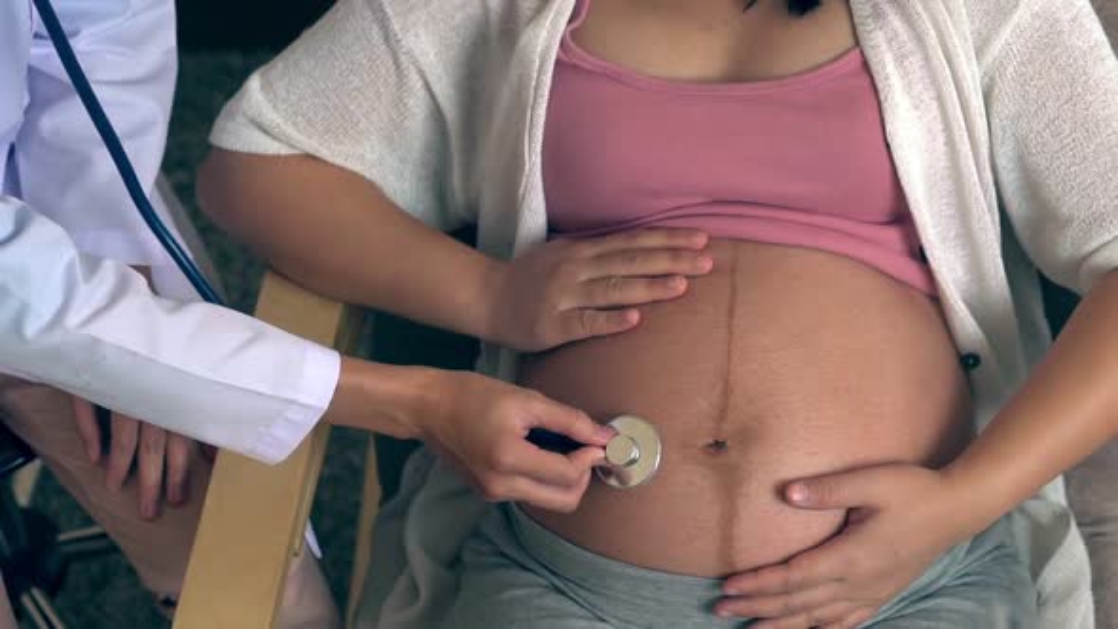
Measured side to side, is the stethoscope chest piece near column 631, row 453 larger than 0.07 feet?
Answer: yes
